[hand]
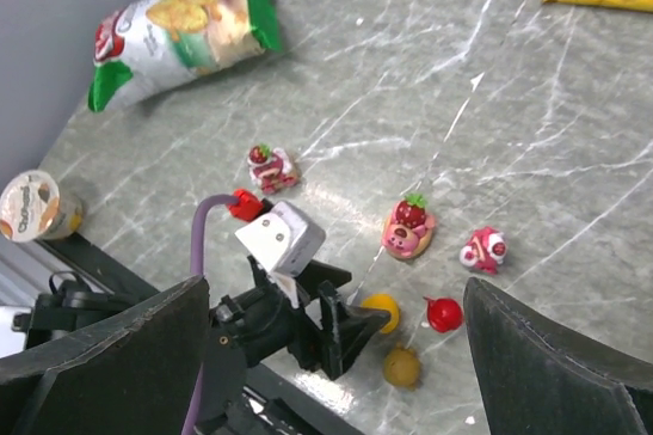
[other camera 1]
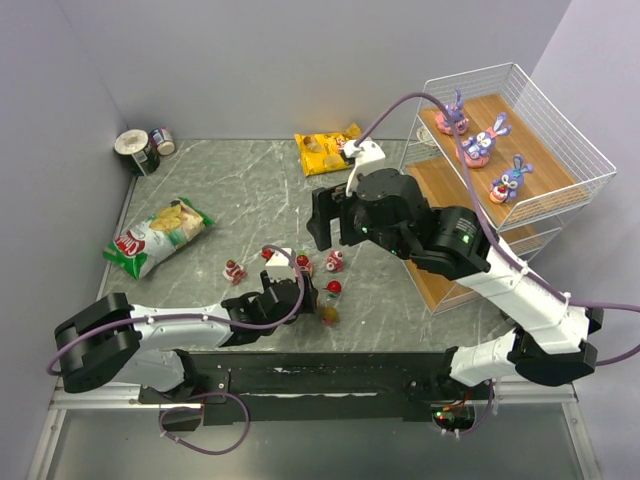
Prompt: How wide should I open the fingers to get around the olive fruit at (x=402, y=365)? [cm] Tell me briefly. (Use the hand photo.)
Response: 4.1 centimeters

